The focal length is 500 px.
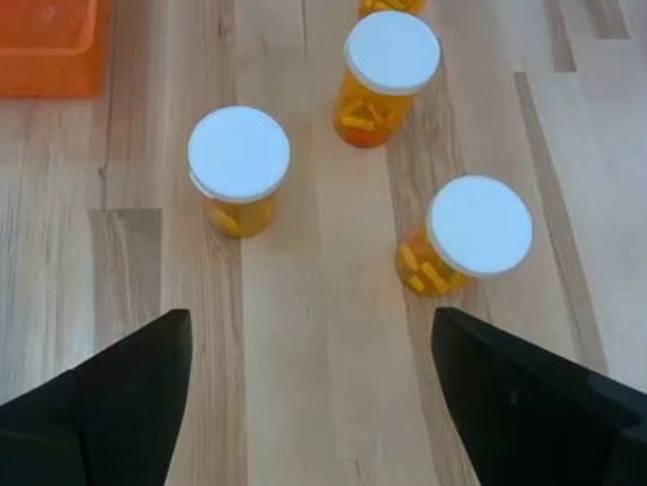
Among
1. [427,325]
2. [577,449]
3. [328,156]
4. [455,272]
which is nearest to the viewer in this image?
[577,449]

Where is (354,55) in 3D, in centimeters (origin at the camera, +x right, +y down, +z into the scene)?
(1.4, -9.0, 24.3)

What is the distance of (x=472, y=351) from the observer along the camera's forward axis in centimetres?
9.1

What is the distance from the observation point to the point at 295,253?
27.7cm

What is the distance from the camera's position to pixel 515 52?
0.341 meters

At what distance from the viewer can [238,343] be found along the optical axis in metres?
0.257

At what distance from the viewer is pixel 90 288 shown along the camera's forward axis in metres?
0.254

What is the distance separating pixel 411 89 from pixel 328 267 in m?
0.101

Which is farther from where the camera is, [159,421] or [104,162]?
[104,162]

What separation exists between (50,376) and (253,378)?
10.2 centimetres

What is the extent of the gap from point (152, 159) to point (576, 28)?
0.293 metres

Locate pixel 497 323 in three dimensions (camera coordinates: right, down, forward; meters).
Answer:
(0.093, 0.044, 0.282)

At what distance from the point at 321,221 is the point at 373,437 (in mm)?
116

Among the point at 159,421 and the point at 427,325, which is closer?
the point at 159,421

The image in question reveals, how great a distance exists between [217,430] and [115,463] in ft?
0.620

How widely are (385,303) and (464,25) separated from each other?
0.198 meters

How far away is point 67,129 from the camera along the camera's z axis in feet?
0.914

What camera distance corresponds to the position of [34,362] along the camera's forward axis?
238mm

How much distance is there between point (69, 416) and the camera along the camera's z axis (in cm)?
5.8

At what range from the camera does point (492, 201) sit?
228 mm

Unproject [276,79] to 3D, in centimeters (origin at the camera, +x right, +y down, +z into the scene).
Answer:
(-2.9, -10.1, 30.9)

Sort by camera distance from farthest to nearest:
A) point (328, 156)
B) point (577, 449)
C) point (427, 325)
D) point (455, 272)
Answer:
point (328, 156) > point (427, 325) > point (455, 272) > point (577, 449)

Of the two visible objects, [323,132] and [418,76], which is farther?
[323,132]
